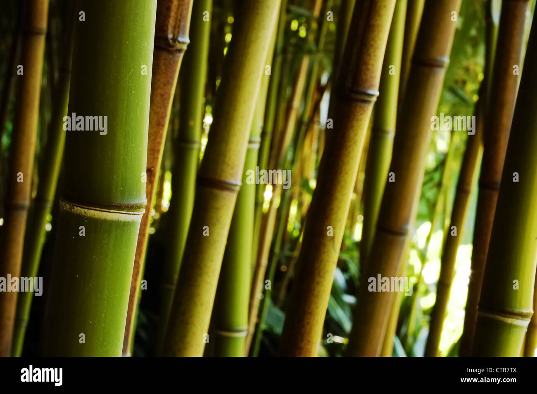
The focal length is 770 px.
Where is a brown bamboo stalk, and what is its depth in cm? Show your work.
Position in the image: (275, 198)
Edges: (247, 350), (305, 56)
Size in the image = √((305 - 247)² + (350 - 56)²) = 300 px
True size ≈ 60.4 cm
Distance = focal length · true size / size in the image = 770 · 60.4 / 300 = 155.0 cm
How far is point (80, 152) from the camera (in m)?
0.807
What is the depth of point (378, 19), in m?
0.953
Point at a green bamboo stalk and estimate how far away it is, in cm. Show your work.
Position in the image: (462, 196)
Edges: (433, 354), (489, 0)
Size in the image = √((489 - 433)² + (354 - 0)²) = 358 px
True size ≈ 60.0 cm
Distance = focal length · true size / size in the image = 770 · 60.0 / 358 = 129.1 cm
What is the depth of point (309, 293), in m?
1.015
